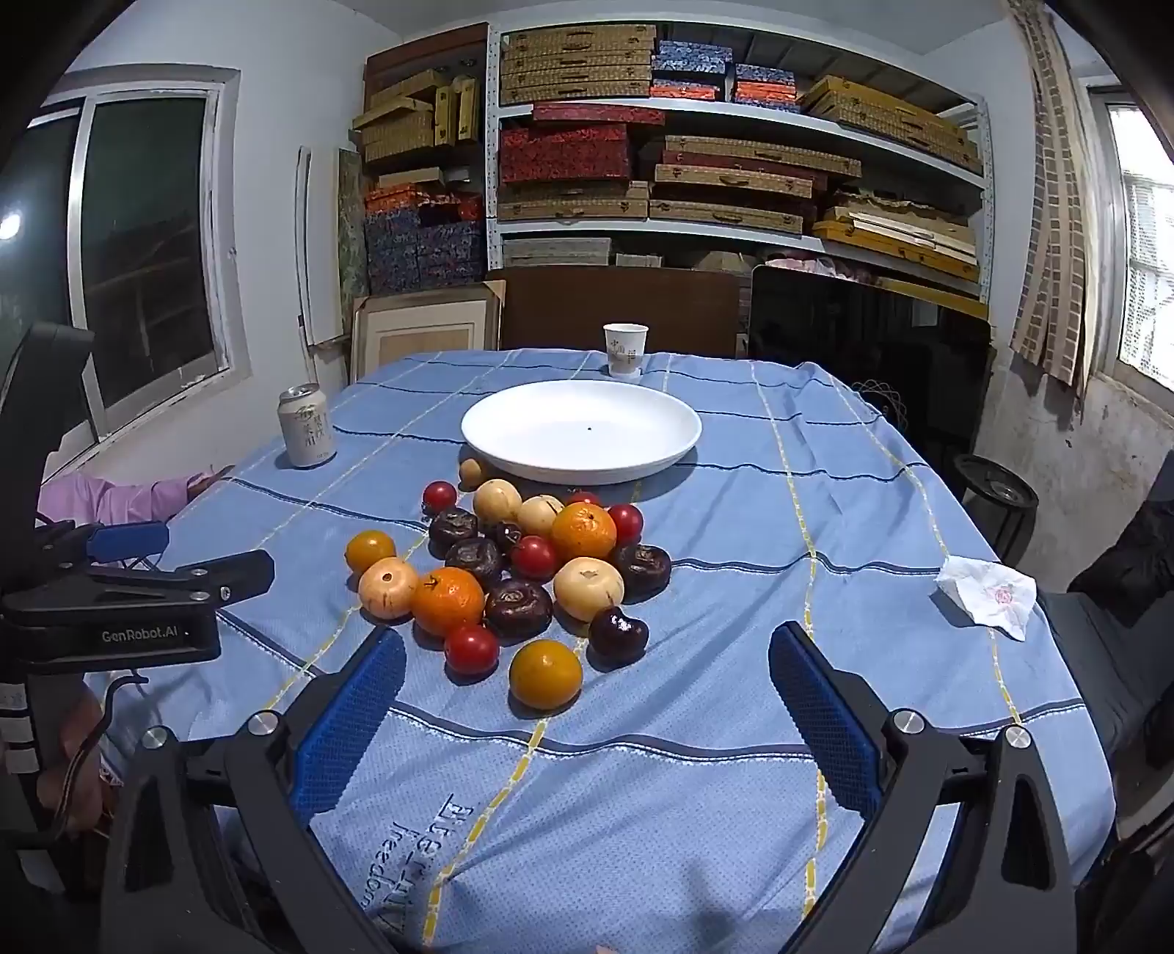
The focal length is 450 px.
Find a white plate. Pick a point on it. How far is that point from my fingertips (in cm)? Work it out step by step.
Where the fingertips would meet: at (594, 624), depth ≈ 12.9 cm
White plate: at (552, 432), depth ≈ 51.4 cm
Forward = object depth − fingertip depth = 51.4 − 12.9 = 38.5 cm
Right of the fingertips ≈ -4.5 cm
Down from the fingertips ≈ -11.4 cm
Straight-line distance = √(forward² + right² + down²) = √(38.5² + (-4.5)² + (-11.4)²) = 40.4 cm
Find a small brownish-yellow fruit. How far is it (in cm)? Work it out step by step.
Pixel: (495, 501)
Opposite edges: (473, 505), (520, 498)
Span in the image = √((520 − 473)² + (505 − 498)²) = 48 px
True span ≈ 3.9 cm
Distance from the camera = focal length × true span / span in the image = 450 × 3.9 / 48 = 36.6 cm
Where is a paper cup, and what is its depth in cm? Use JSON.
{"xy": [625, 339], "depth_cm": 68.5}
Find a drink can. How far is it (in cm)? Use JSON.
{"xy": [303, 419], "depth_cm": 43.2}
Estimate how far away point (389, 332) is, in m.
1.534
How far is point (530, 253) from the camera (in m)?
1.452
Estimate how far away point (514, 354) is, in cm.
85.3
